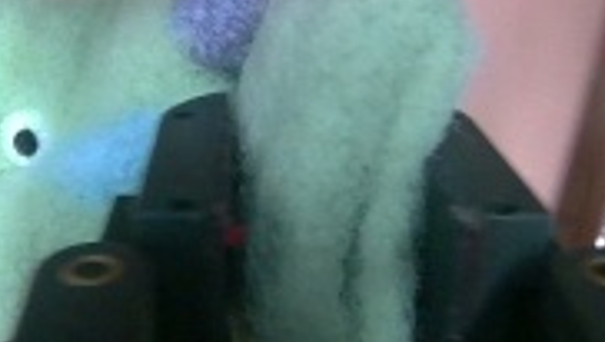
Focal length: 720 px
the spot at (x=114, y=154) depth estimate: 9 cm.
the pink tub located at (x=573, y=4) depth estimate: 15 cm.
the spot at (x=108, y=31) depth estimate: 10 cm.
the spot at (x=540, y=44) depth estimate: 15 cm.
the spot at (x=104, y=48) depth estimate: 10 cm.
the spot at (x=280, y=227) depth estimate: 8 cm.
